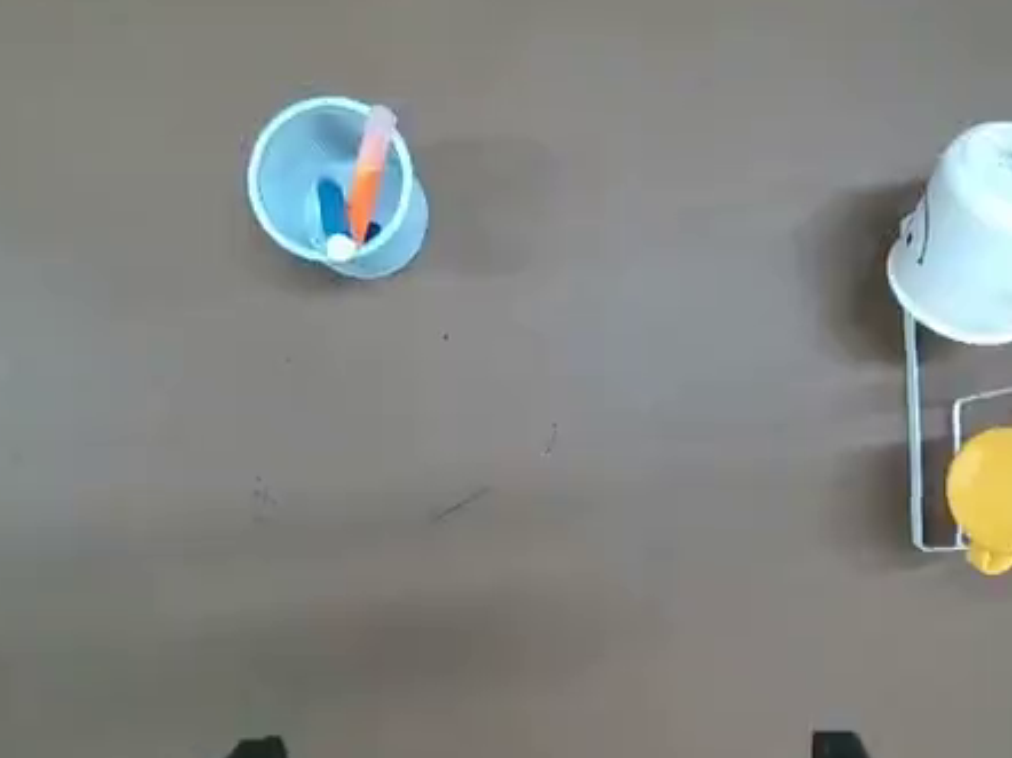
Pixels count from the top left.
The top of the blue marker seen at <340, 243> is 0.118 meters above the work surface.
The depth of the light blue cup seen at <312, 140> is 0.511 meters.
